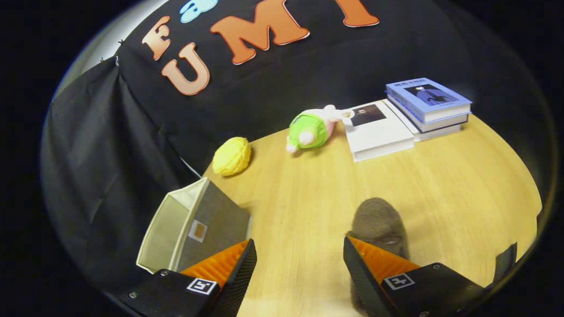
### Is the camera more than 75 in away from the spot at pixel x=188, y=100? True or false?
false

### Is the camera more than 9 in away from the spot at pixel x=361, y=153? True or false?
true

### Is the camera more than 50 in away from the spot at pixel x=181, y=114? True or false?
false

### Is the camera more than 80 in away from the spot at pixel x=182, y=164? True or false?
false

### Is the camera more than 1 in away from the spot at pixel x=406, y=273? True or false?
true

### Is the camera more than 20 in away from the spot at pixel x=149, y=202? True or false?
true

